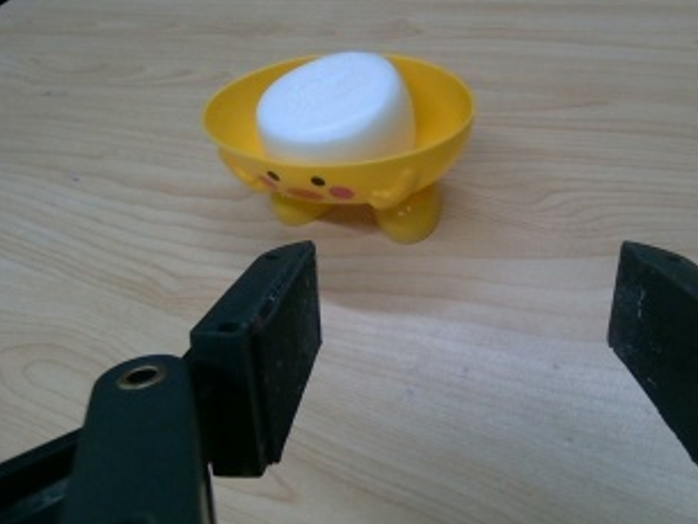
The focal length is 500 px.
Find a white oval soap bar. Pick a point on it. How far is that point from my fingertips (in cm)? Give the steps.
Where the fingertips would meet: pixel (464, 287), depth ≈ 11.2 cm
White oval soap bar: pixel (337, 106), depth ≈ 19.8 cm
Forward = object depth − fingertip depth = 19.8 − 11.2 = 8.6 cm
Right of the fingertips ≈ -4.3 cm
Down from the fingertips ≈ -6.7 cm
Distance = √(forward² + right² + down²) = √(8.6² + (-4.3)² + (-6.7)²) = 11.7 cm
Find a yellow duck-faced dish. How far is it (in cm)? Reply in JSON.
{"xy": [342, 165], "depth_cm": 18.4}
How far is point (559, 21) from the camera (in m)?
0.322
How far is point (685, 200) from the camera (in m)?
0.218
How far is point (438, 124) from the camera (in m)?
0.216
